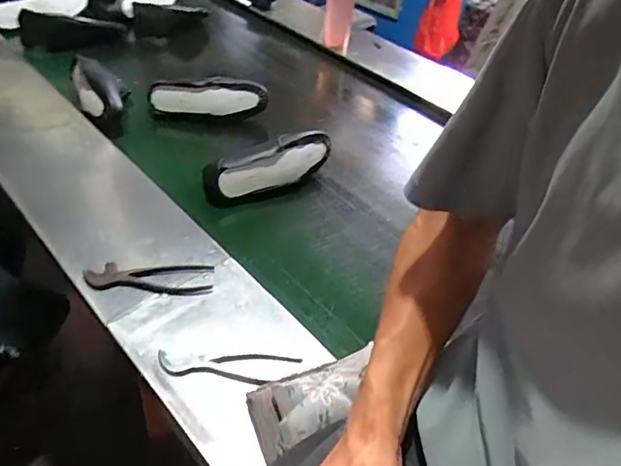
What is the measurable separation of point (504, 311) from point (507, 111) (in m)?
0.14

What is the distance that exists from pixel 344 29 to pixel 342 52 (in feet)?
0.23

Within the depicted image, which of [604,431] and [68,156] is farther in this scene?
[68,156]

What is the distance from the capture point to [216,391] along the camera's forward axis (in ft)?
2.17

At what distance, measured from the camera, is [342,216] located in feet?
3.30

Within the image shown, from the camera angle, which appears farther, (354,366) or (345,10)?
(345,10)

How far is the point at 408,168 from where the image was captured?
1.16 metres

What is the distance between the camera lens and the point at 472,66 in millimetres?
2052

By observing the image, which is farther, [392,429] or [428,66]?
[428,66]

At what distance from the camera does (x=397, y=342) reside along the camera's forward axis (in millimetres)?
408

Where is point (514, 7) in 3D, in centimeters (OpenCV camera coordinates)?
(72.8, -80.7, 177.1)

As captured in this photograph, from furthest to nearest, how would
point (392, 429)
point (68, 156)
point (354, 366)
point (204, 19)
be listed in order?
point (204, 19)
point (68, 156)
point (354, 366)
point (392, 429)

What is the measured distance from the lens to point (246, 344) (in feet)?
2.36

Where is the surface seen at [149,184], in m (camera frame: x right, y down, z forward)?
(-0.349, -0.105, 1.073)

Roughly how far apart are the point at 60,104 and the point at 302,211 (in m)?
0.61

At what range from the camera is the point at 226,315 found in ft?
2.46

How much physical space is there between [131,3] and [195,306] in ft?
4.05

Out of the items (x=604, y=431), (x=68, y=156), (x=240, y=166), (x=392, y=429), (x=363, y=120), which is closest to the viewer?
(x=604, y=431)

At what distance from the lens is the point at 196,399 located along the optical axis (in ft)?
2.13

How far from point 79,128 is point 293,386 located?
80.4 cm

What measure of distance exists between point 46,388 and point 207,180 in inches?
27.90

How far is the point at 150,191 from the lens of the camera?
1.05 m

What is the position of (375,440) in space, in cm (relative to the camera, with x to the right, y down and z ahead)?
(4.8, 15.3, 36.6)
